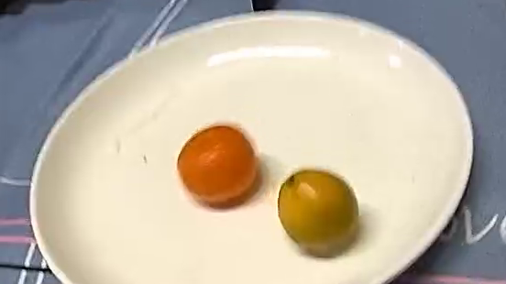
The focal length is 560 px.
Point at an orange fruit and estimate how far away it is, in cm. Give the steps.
Pixel: (218, 159)
Endpoints: (197, 131), (239, 201)
Size in pixels = √((239 - 197)² + (201 - 131)²) = 82 px
Actual size ≈ 4.5 cm
Distance = focal length × actual size / size in pixels = 560 × 4.5 / 82 = 30.7 cm
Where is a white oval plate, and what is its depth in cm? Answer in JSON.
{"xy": [346, 97], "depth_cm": 35.8}
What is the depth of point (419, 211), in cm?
28.0
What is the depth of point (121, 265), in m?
0.303
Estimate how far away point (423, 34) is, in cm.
38.7
